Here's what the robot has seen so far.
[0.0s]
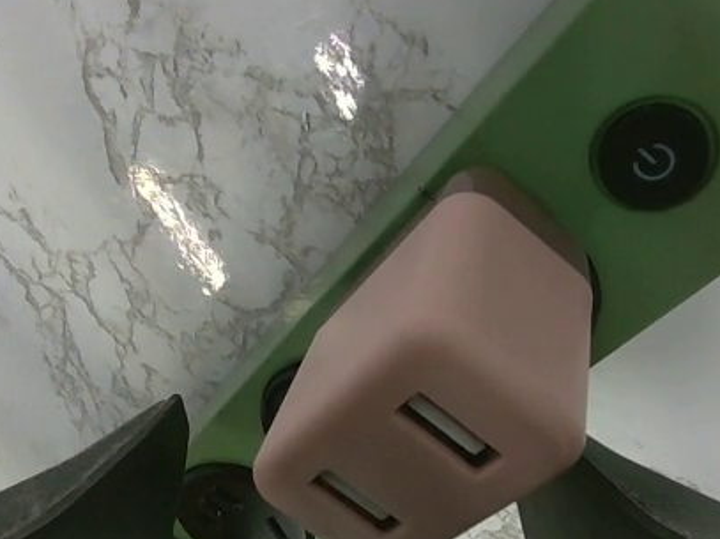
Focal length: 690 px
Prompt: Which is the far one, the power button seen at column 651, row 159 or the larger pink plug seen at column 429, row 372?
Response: The power button is more distant.

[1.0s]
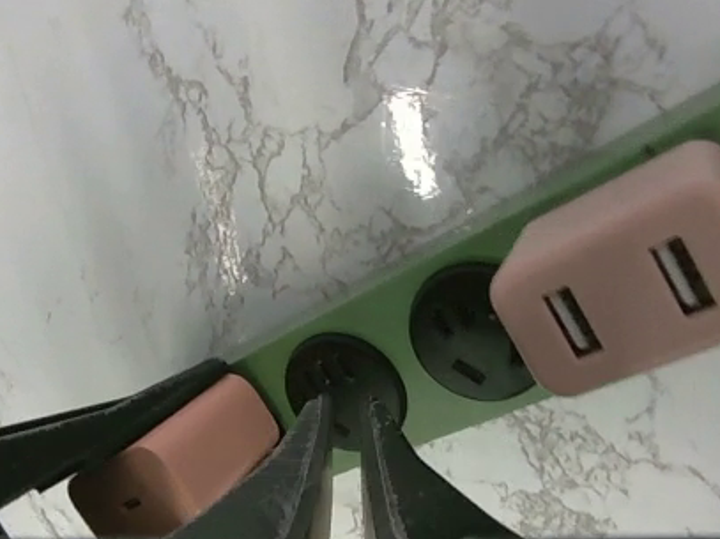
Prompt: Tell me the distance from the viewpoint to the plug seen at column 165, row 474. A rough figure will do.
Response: Somewhere near 17 cm.

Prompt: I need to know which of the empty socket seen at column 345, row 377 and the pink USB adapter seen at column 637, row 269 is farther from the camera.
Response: The empty socket is deeper.

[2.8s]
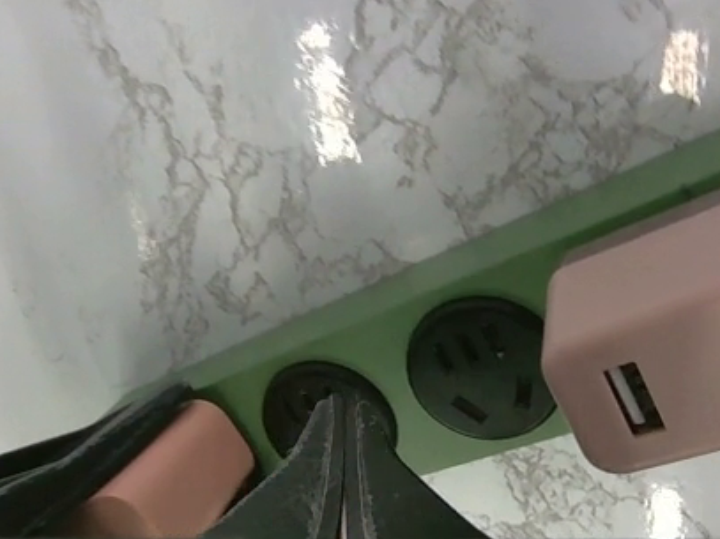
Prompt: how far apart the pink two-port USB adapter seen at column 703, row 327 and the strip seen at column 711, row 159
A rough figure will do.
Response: 5 cm

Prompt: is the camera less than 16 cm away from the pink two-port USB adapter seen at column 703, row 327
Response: Yes

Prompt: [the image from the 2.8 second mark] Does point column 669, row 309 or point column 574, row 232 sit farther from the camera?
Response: Point column 574, row 232.

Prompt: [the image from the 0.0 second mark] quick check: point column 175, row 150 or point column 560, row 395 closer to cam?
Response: Point column 560, row 395, by the look of it.

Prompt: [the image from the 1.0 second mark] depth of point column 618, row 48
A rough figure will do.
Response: Its depth is about 17 cm.

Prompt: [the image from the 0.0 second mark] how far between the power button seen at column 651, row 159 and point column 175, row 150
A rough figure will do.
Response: 10 cm

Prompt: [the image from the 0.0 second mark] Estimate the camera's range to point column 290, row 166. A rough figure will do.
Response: That's 15 cm.

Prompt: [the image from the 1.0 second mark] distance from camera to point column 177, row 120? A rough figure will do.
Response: It's 22 cm away.

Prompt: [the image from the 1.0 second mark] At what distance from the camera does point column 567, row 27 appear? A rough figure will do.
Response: Roughly 17 cm.

